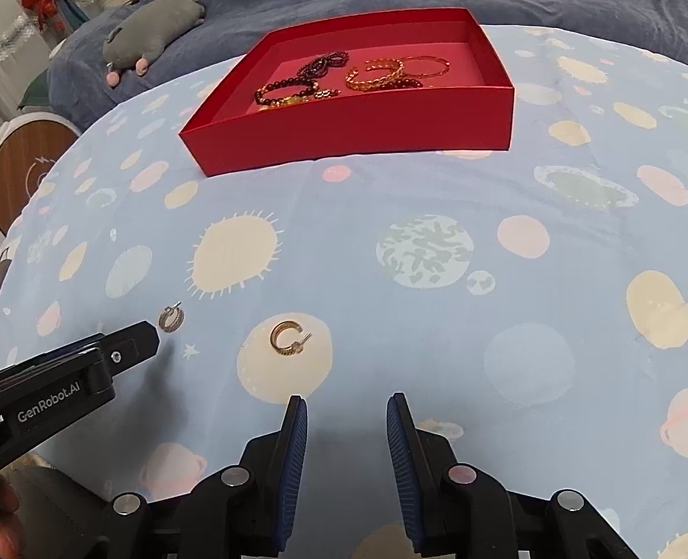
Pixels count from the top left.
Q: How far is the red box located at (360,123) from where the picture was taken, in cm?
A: 23
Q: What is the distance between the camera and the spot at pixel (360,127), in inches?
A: 9
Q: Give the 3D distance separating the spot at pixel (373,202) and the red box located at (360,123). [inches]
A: 2
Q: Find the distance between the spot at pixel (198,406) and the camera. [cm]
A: 17
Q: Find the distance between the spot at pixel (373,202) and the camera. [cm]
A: 22
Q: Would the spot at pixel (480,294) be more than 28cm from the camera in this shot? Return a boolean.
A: false
